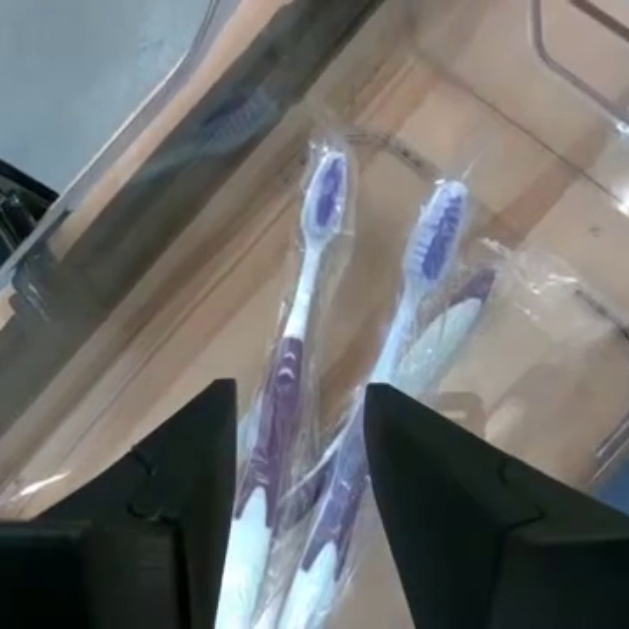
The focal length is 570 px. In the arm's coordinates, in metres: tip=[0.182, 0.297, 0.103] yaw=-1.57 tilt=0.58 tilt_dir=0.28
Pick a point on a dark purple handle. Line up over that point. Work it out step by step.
Dark purple handle: at (268, 463)
Going straight down, the gripper lands at: (327, 425)
Offset right in the image ≈ -0.018 m
Offset up in the image ≈ -0.012 m
Image right, in the arm's axes = (cos(yaw), sin(yaw)) = (cos(-1.57), sin(-1.57)) = (0.001, -1.000)
Image up, in the arm's axes = (-sin(yaw), cos(yaw)) = (1.000, 0.001)
Move = offset right * image right + offset up * image up = -0.018 * (0.001, -1.000) + (-0.012) * (1.000, 0.001) = (-0.012, 0.018) m
Goal = tip + move = (0.182, 0.297) + (-0.012, 0.018) = (0.170, 0.315) m
Distance to move = sqrt((-0.012)^2 + 0.018^2) = 0.022 m
Already lined up (within 0.02 m)? 0.022 >= 0.02, so no
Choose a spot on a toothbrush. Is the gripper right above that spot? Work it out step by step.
Toothbrush: at (278, 404)
Going straight down, the gripper lands at: (327, 425)
Offset right in the image ≈ -0.015 m
Offset up in the image ≈ 0.007 m
Image right, in the arm's axes = (cos(yaw), sin(yaw)) = (cos(-1.57), sin(-1.57)) = (0.001, -1.000)
Image up, in the arm's axes = (-sin(yaw), cos(yaw)) = (1.000, 0.001)
Move = offset right * image right + offset up * image up = -0.015 * (0.001, -1.000) + 0.007 * (1.000, 0.001) = (0.007, 0.015) m
Goal = tip + move = (0.182, 0.297) + (0.007, 0.015) = (0.189, 0.312) m
Distance to move = sqrt(0.007^2 + 0.015^2) = 0.017 m
Lined up (within 0.02 m)? 0.017 < 0.02, so yes
